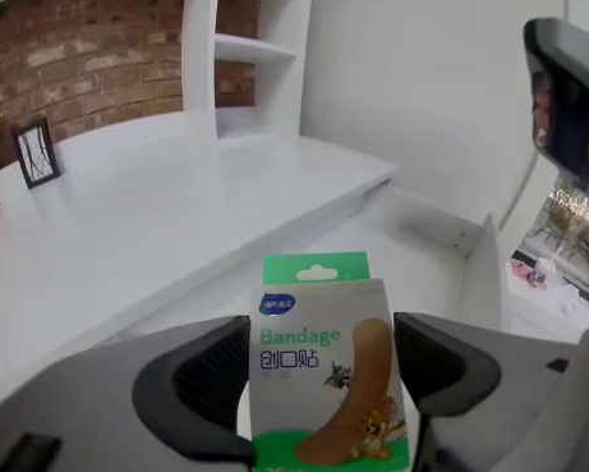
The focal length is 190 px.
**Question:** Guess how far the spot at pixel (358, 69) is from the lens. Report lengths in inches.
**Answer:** About 23.1 inches.

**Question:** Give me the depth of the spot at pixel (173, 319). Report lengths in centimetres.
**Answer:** About 20.1 centimetres.

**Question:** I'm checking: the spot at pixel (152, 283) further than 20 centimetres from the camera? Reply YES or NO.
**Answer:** NO.

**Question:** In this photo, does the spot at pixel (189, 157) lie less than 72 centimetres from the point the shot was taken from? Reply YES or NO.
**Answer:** YES.

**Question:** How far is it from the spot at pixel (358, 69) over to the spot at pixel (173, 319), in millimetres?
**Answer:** About 939 millimetres.

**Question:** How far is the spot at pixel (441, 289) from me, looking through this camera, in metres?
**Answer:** About 0.269 metres.

